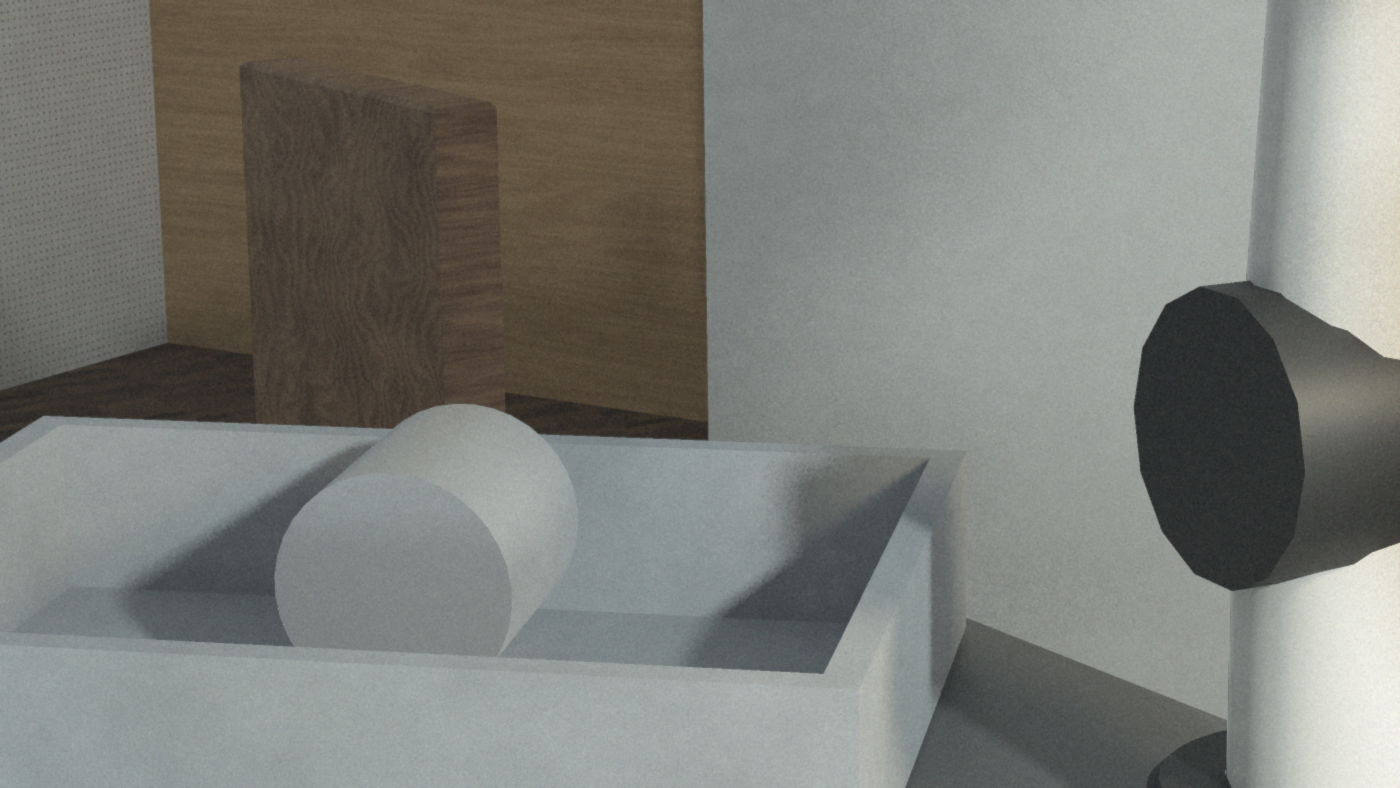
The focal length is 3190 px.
In terms of distance from the camera, by what margin does point column 303, row 416 exceed point column 293, row 593? Answer in a sentence.
The distance from the camera to point column 303, row 416 exceeds that to point column 293, row 593 by 1.33 m.
In terms of distance from the camera, by what margin does the mug at column 431, row 539 exceed point column 1214, row 478? Answer in a sentence.
The distance from the camera to the mug at column 431, row 539 exceeds that to point column 1214, row 478 by 0.16 m.
In terms of distance from the camera, by what margin does point column 508, row 179 exceed point column 1242, row 663? Answer in a sentence.
The distance from the camera to point column 508, row 179 exceeds that to point column 1242, row 663 by 4.20 m.
Point column 1240, row 196 is how far from the camera? Answer in a sentence.
The camera sees point column 1240, row 196 at a depth of 1.29 m.
Estimate depth: point column 733, row 453. Answer in a sentence.
The camera's distance to point column 733, row 453 comes out to 1.30 m.
What's the spatial distance between point column 1240, row 196 and the mug at column 431, row 539? Answer in a sentence.
The actual distance between point column 1240, row 196 and the mug at column 431, row 539 is close to 0.37 m.
